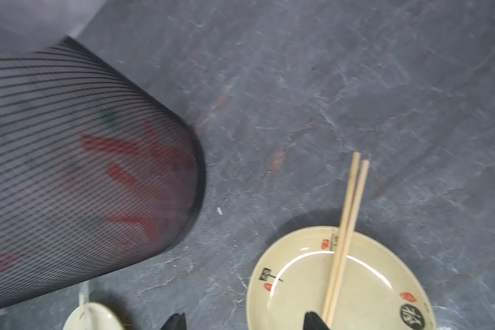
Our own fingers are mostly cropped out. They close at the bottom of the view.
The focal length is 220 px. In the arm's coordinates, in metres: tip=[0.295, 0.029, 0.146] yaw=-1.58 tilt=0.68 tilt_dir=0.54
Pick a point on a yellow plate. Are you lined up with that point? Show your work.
Yellow plate: pixel (385, 329)
Spot straight below the gripper: (298, 266)
Offset right in the image: about 0.069 m
Offset up in the image: about -0.043 m
Image right, in the arm's axes = (cos(yaw), sin(yaw)) = (cos(-1.58), sin(-1.58)) = (-0.009, -1.000)
Image up, in the arm's axes = (-sin(yaw), cos(yaw)) = (1.000, -0.009)
Move = offset right * image right + offset up * image up = 0.069 * (-0.009, -1.000) + (-0.043) * (1.000, -0.009) = (-0.044, -0.069) m
Goal = tip + move = (0.295, 0.029) + (-0.044, -0.069) = (0.251, -0.040) m
Distance to move = sqrt((-0.044)^2 + (-0.069)^2) = 0.082 m
Lined up (within 0.02 m)? 0.082 >= 0.02, so no
